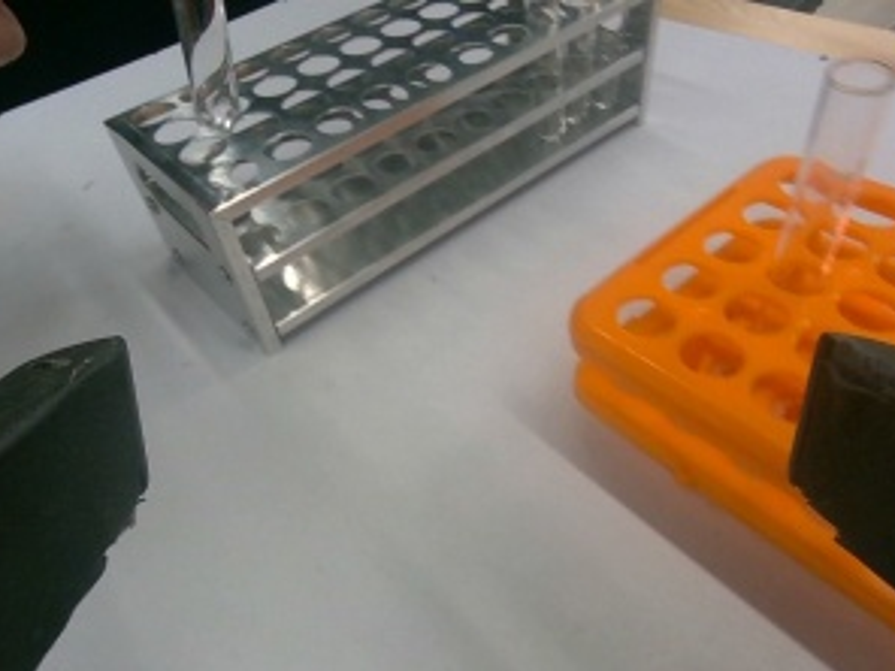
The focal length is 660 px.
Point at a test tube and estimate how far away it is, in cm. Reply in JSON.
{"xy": [860, 83], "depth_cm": 14.9}
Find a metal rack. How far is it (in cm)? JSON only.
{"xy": [418, 107], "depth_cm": 25.5}
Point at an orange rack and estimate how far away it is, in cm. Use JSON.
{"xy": [693, 337], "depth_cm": 19.1}
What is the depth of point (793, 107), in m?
0.353
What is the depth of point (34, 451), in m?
0.067
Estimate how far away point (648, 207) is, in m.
0.311
